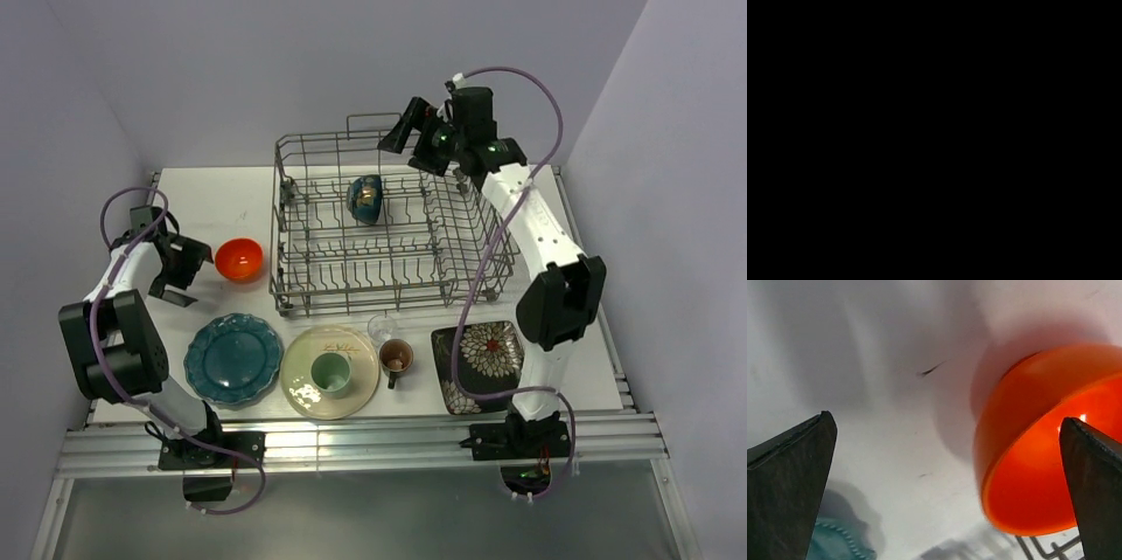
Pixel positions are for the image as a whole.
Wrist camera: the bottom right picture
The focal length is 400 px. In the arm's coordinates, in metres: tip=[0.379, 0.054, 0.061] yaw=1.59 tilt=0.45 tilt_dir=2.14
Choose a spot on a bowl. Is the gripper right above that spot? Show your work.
Bowl: at (1029, 474)
Spot straight below the gripper: (909, 353)
Offset right in the image ≈ 0.055 m
Offset up in the image ≈ -0.075 m
Image right, in the arm's axes = (cos(yaw), sin(yaw)) = (cos(1.59), sin(1.59)) = (-0.019, 1.000)
Image up, in the arm's axes = (-sin(yaw), cos(yaw)) = (-1.000, -0.019)
Move = offset right × image right + offset up × image up = 0.055 × (-0.019, 1.000) + (-0.075) × (-1.000, -0.019) = (0.074, 0.056) m
Target = tip + move = (0.379, 0.054) + (0.074, 0.056) = (0.453, 0.110) m
Length of the move = √(0.074² + 0.056²) = 0.093 m
Lined up (within 0.02 m)? 0.093 ≥ 0.02, so no
